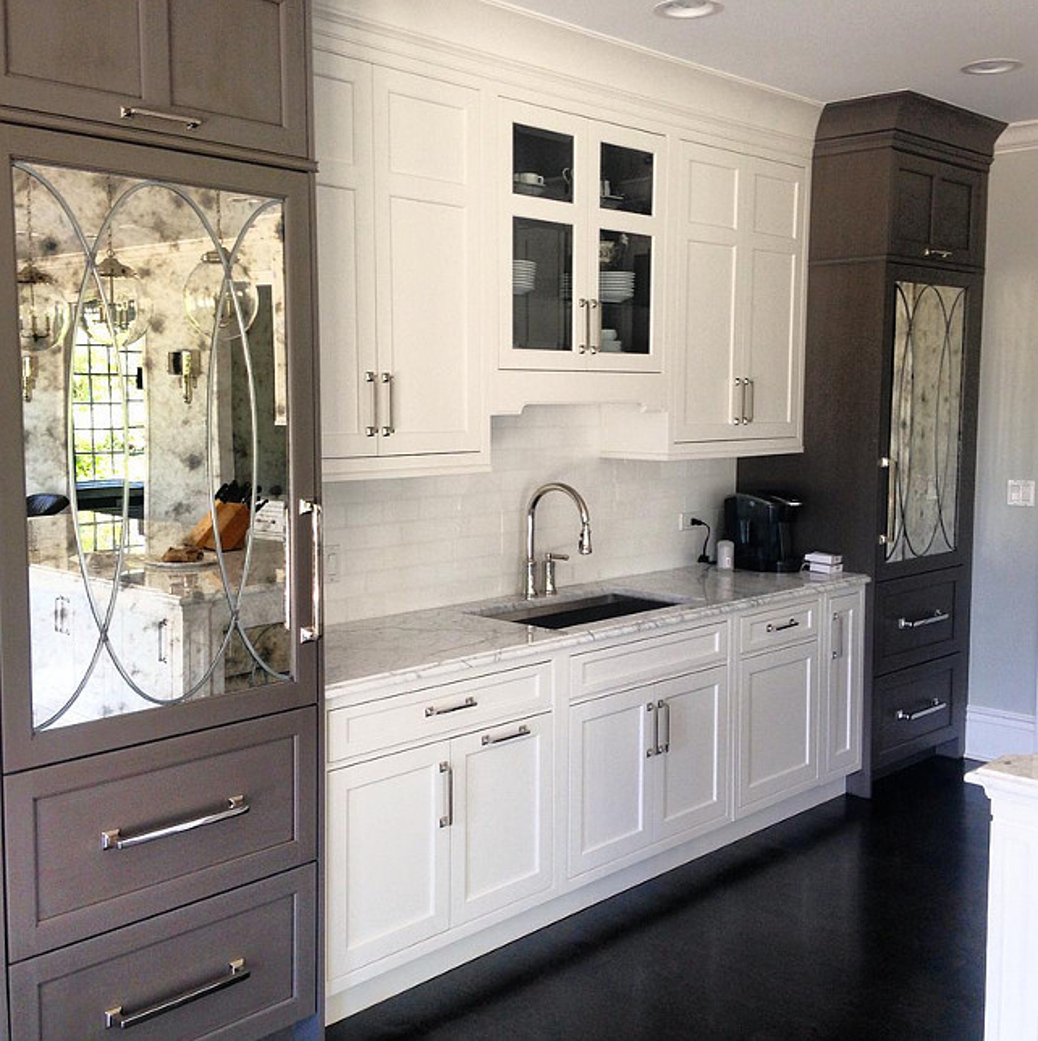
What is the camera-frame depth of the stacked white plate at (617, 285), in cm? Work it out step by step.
Edges: (599, 287), (634, 287)
Real size parallel to the image plane: about 11.4 cm
Size in pixels = 634 - 599 = 35 px
Focal length: about 1230 px
Distance from the camera = focal length * real size / size in pixels = 1230 * 11.4 / 35 = 400.6 cm
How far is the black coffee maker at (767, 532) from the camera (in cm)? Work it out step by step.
Edges: (762, 492), (762, 572)
Real size parallel to the image plane: about 31.1 cm
Size in pixels = 572 - 492 = 80 px
Distance from the camera = focal length * real size / size in pixels = 1230 * 31.1 / 80 = 478.2 cm
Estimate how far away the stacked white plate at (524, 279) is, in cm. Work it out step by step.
Edges: (524, 259), (524, 295)
Real size parallel to the image plane: about 10.6 cm
Size in pixels = 295 - 259 = 36 px
Distance from the camera = focal length * real size / size in pixels = 1230 * 10.6 / 36 = 362.2 cm
